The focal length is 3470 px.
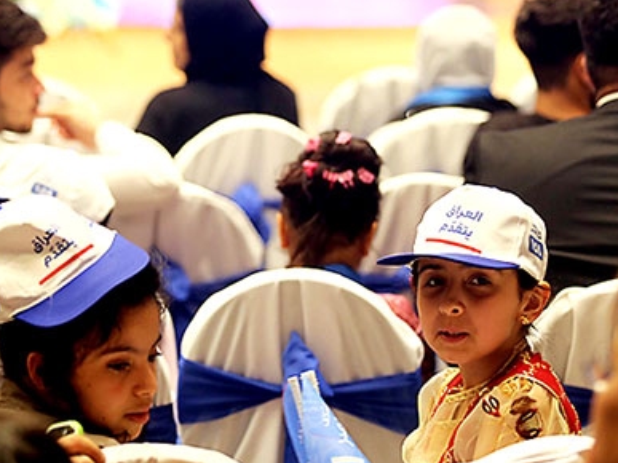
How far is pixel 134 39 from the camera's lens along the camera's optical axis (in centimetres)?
2014

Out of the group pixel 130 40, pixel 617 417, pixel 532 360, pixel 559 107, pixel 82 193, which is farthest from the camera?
pixel 130 40

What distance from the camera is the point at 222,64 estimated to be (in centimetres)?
1167

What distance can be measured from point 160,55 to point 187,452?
16.3 m

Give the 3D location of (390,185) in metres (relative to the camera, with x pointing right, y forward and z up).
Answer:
(0.19, 8.17, 0.11)

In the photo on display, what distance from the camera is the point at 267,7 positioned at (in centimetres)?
2046

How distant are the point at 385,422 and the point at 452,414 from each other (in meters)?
1.06

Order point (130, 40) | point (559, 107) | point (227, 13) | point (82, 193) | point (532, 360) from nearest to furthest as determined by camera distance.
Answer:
point (532, 360) → point (82, 193) → point (559, 107) → point (227, 13) → point (130, 40)

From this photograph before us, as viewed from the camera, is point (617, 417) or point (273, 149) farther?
point (273, 149)

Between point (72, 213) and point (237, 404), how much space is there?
5.20 ft

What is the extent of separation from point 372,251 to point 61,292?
379 cm

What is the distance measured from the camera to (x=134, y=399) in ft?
14.9

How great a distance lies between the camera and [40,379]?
179 inches

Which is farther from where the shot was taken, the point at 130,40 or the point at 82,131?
the point at 130,40

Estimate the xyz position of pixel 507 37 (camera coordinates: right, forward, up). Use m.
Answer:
(1.13, 19.85, 1.11)

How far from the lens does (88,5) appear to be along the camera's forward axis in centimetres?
1942

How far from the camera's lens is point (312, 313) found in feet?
19.9

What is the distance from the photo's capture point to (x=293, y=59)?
1986 centimetres

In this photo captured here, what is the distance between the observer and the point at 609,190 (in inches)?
260

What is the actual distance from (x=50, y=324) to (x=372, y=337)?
1678mm

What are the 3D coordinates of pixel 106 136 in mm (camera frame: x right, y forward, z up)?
(-501, 8587, 235)

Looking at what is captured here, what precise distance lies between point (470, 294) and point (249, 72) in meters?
6.63

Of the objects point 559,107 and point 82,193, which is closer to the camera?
point 82,193
